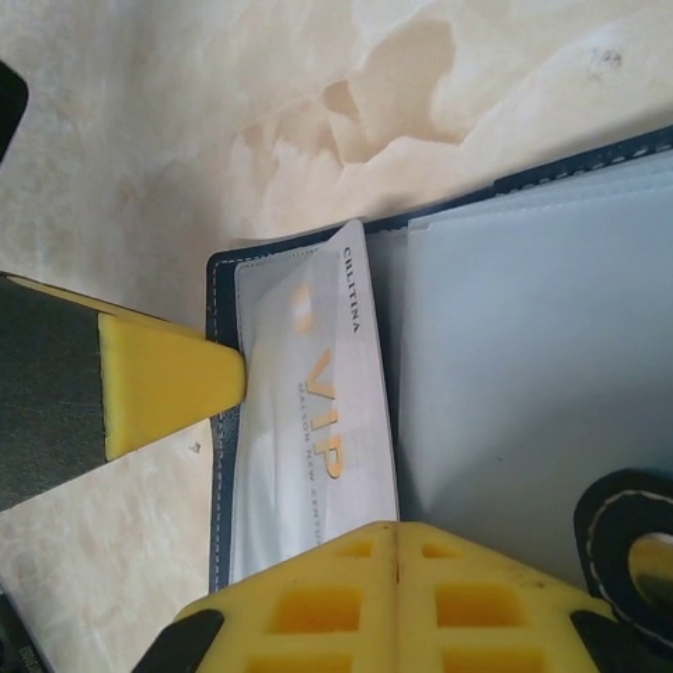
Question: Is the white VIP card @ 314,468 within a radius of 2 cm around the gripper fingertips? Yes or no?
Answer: no

